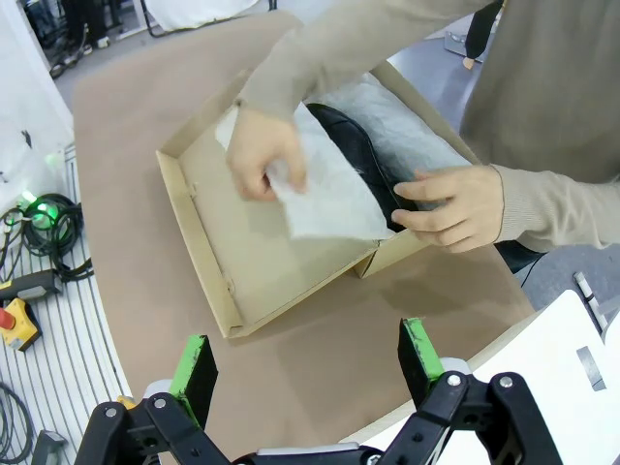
The point at [168, 157] from the point at [124, 209], distance? Give it in cm. Digits only.

11.5

How far away does the point at [168, 157] sit from the point where this was shot? Give it in cm. Digits only.

55.0

Estimate depth: the point at [80, 54]. Give it in cm. Digits only.

213.9

